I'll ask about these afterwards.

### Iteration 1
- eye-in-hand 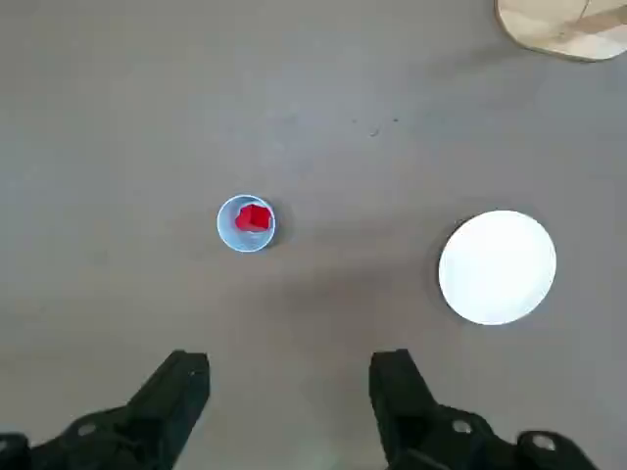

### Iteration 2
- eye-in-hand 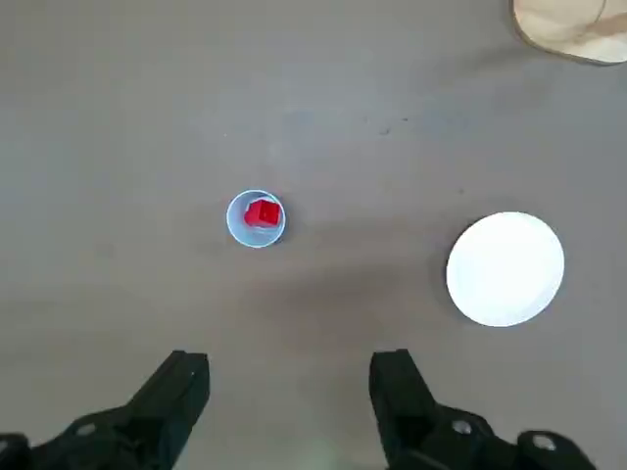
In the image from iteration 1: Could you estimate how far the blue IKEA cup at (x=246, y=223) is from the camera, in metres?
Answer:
0.552
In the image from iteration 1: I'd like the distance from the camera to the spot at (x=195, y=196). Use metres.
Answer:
0.573
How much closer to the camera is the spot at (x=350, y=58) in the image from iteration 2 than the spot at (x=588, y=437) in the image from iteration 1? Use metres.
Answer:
0.129
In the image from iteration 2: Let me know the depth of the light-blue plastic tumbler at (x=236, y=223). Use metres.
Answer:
0.530
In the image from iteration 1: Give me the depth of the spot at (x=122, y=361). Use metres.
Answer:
0.623
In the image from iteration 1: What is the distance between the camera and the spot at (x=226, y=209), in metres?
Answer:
0.527
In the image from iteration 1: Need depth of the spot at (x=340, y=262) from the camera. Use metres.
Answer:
0.596
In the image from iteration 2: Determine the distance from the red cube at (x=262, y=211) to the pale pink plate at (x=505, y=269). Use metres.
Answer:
0.383
